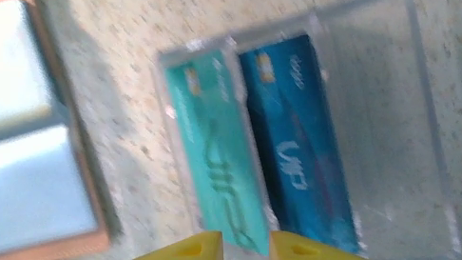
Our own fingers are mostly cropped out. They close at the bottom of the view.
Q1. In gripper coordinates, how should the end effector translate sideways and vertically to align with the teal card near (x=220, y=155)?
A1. Left by 11 millimetres; down by 22 millimetres.

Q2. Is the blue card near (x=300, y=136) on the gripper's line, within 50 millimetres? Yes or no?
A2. Yes.

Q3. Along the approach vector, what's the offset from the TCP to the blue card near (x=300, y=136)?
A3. About 65 millimetres.

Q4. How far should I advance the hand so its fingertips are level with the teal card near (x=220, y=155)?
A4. About 76 millimetres.

